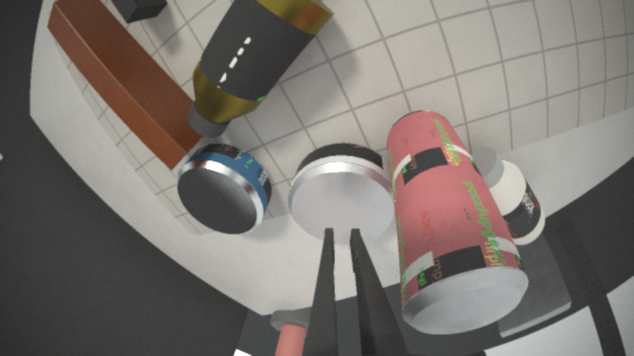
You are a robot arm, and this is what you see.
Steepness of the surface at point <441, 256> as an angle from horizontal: 90 deg
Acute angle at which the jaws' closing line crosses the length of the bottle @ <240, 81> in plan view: 51 deg
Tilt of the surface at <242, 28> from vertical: 78 deg
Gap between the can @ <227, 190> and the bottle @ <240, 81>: 0.023 m
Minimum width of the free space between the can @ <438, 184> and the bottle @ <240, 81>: 0.078 m
